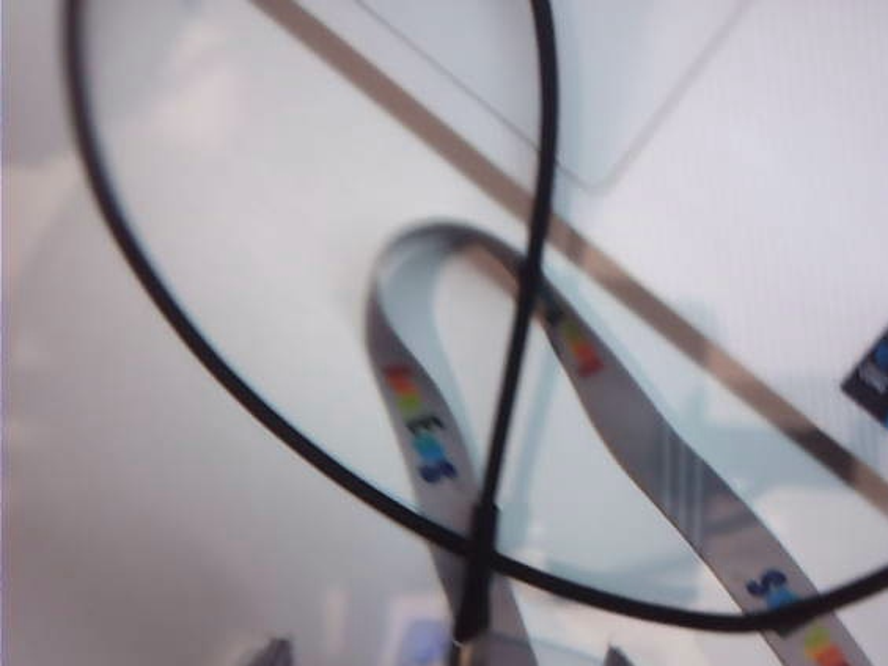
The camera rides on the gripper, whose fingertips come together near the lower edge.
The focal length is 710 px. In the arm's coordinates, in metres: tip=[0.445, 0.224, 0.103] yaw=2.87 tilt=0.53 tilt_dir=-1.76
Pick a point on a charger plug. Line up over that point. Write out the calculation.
Charger plug: at (464, 603)
Spot straight below the gripper: (485, 550)
Error right in the picture ≈ -0.004 m
Error up in the picture ≈ -0.012 m
Picture right, in the arm's axes = (cos(yaw), sin(yaw)) = (cos(2.87), sin(2.87)) = (-0.963, 0.268)
Picture up, in the arm's axes = (-sin(yaw), cos(yaw)) = (-0.268, -0.963)
Move = error right × picture right + error up × picture up = -0.004 × (-0.963, 0.268) + (-0.012) × (-0.268, -0.963) = (0.007, 0.010) m
New position = tip + move = (0.445, 0.224) + (0.007, 0.010) = (0.452, 0.234) m
Length of the move = √(0.007² + 0.010²) = 0.012 m
Lined up before moving (within 0.02 m)? 0.012 < 0.02, so yes
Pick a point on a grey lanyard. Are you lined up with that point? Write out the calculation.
Grey lanyard: at (692, 519)
Spot straight below the gripper: (485, 550)
Error right in the picture ≈ 0.043 m
Error up in the picture ≈ 0.007 m
Picture right, in the arm's axes = (cos(yaw), sin(yaw)) = (cos(2.87), sin(2.87)) = (-0.963, 0.268)
Picture up, in the arm's axes = (-sin(yaw), cos(yaw)) = (-0.268, -0.963)
Move = error right × picture right + error up × picture up = 0.043 × (-0.963, 0.268) + 0.007 × (-0.268, -0.963) = (-0.043, 0.005) m
New position = tip + move = (0.445, 0.224) + (-0.043, 0.005) = (0.402, 0.229) m
Length of the move = √((-0.043)² + 0.005²) = 0.043 m
Lined up (within 0.02 m)? 0.043 ≥ 0.02, so no
